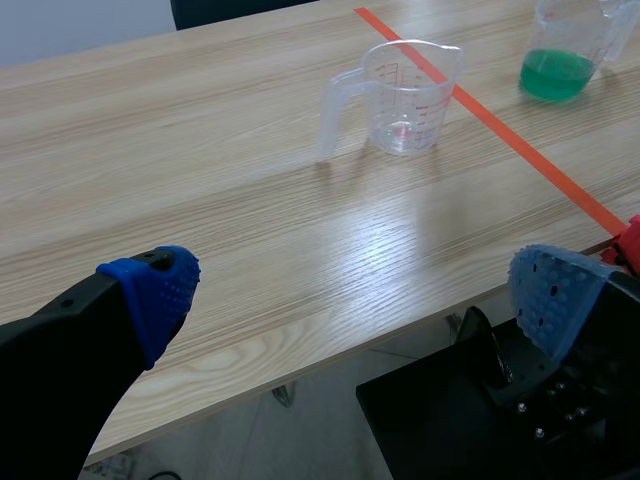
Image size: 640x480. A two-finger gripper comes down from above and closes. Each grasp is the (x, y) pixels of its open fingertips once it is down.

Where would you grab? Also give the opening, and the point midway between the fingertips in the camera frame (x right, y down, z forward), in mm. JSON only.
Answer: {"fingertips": [[548, 414], [569, 444]], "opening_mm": 35, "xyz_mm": [281, 218, 465]}

